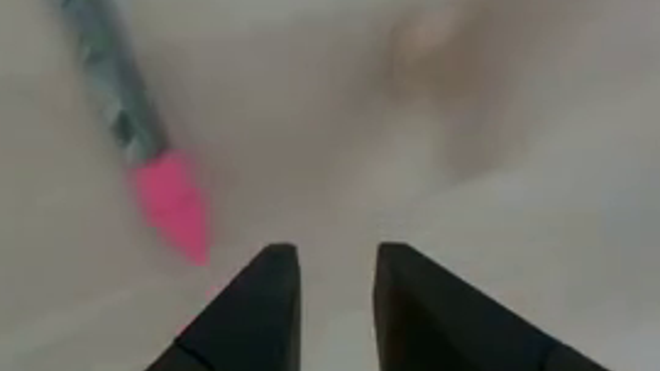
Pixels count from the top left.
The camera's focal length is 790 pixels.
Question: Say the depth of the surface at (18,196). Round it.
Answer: Approximately 15 centimeters.

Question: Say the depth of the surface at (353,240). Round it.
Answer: Approximately 18 centimeters.

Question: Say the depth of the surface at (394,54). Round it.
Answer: Approximately 17 centimeters.

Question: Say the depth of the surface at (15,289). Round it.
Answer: Approximately 16 centimeters.

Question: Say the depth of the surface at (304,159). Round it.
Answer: Approximately 17 centimeters.

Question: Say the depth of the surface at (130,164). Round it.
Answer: Approximately 16 centimeters.

